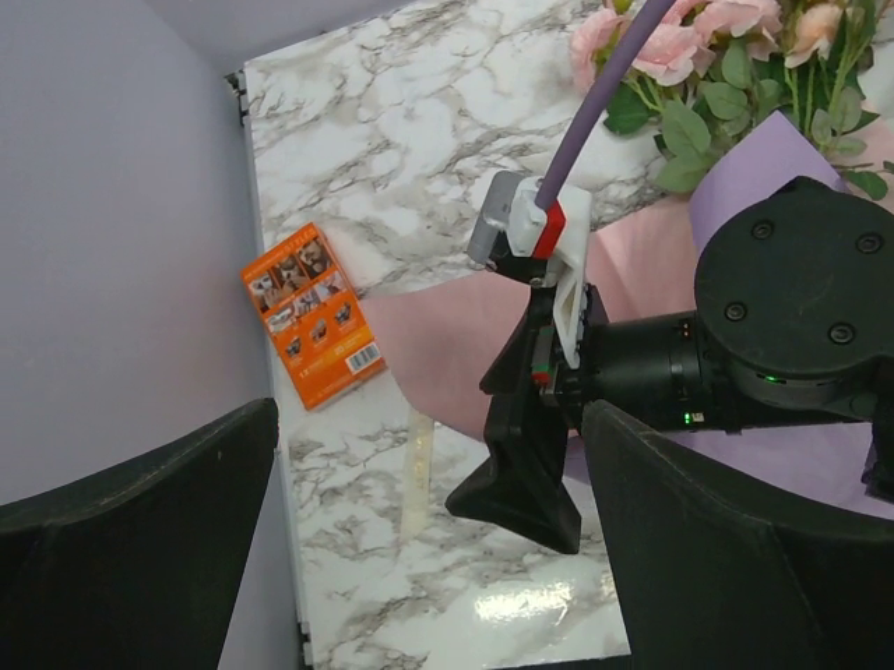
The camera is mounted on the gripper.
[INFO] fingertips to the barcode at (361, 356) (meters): 0.399
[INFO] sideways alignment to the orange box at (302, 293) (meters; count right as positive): -0.147
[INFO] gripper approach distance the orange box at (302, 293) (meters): 0.320
